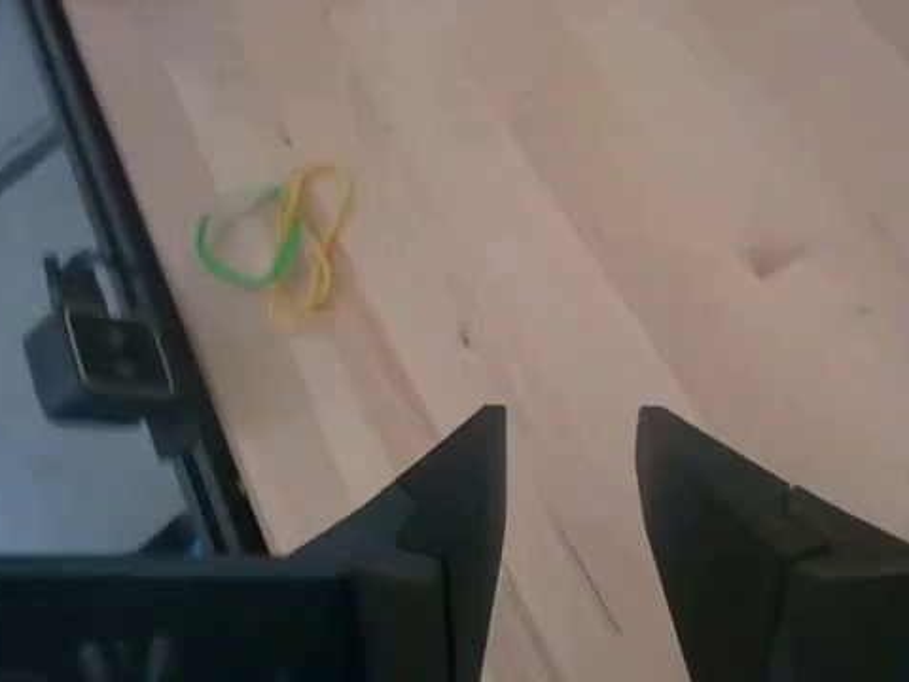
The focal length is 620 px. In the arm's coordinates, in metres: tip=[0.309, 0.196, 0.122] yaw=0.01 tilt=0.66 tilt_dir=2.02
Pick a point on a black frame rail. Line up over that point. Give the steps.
Black frame rail: at (186, 432)
Spot straight below the gripper: (653, 465)
Error right in the image ≈ -0.212 m
Error up in the image ≈ 0.015 m
Image right, in the arm's axes = (cos(yaw), sin(yaw)) = (cos(0.01), sin(0.01)) = (1.000, 0.010)
Image up, in the arm's axes = (-sin(yaw), cos(yaw)) = (-0.010, 1.000)
Move = error right × image right + error up × image up = -0.212 × (1.000, 0.010) + 0.015 × (-0.010, 1.000) = (-0.212, 0.013) m
Target = tip + move = (0.309, 0.196) + (-0.212, 0.013) = (0.097, 0.209) m
Distance to move = √((-0.212)² + 0.013²) = 0.212 m
Lined up to begin with (within 0.02 m)? 0.212 ≥ 0.02, so no
